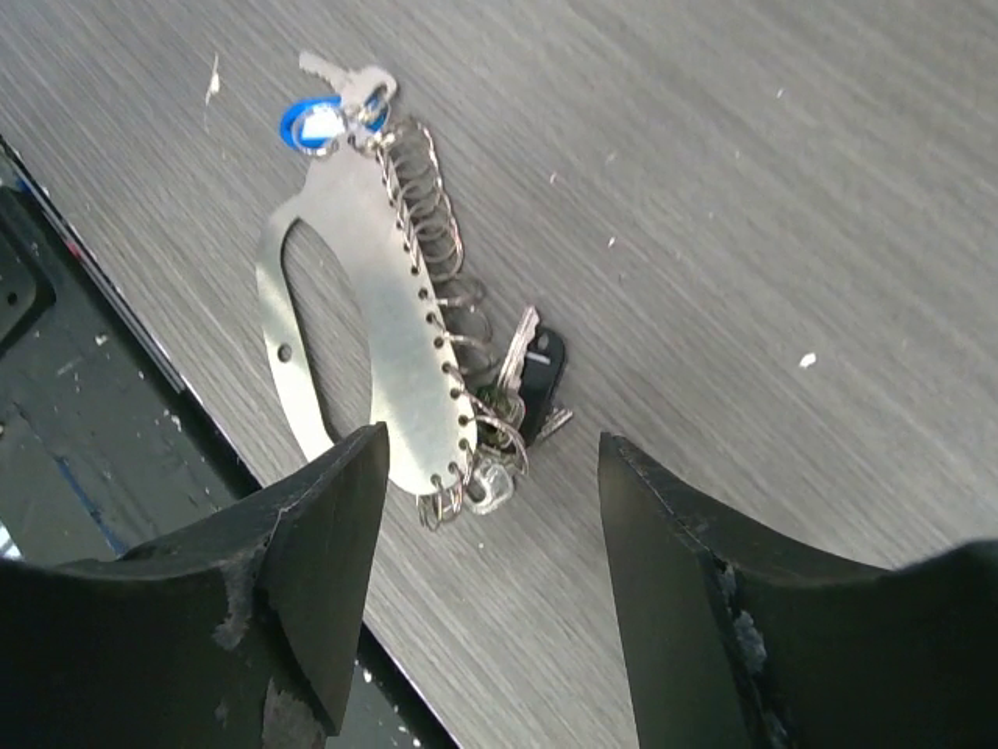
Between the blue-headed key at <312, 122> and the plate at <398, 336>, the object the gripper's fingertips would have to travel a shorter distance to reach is the plate.
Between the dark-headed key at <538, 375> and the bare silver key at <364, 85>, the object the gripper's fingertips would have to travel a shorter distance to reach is the dark-headed key.
